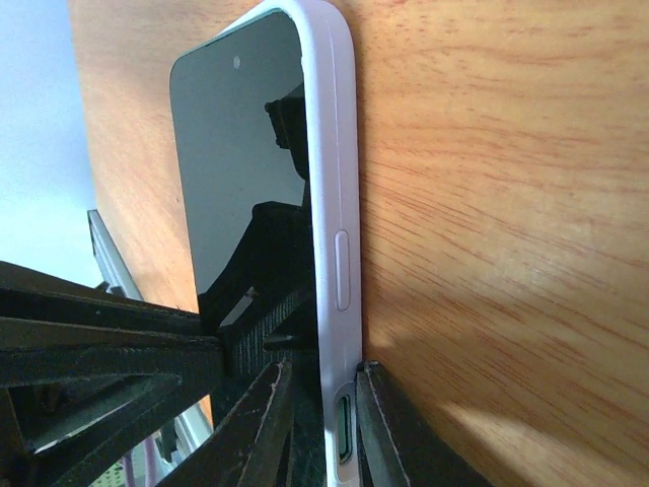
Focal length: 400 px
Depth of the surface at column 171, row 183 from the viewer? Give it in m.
Looks like 0.213 metres.

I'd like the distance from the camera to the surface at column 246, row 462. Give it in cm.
Somewhere near 5.7 centimetres.

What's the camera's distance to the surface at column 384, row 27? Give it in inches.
Looks like 2.9 inches.

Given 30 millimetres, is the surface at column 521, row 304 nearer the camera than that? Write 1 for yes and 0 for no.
0

